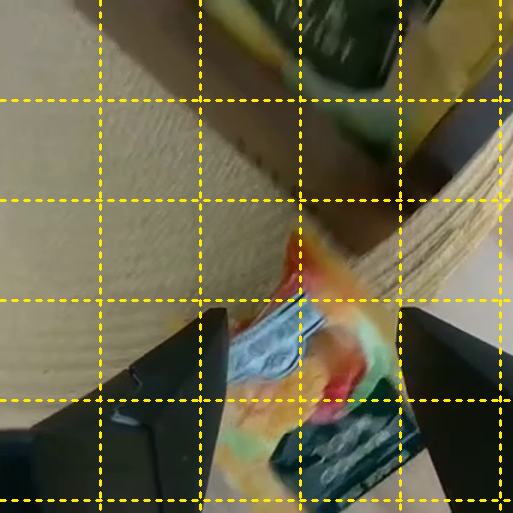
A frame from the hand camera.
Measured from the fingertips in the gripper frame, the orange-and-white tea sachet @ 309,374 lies 0.00 meters to the left, 0.02 meters down and 0.01 meters forward.
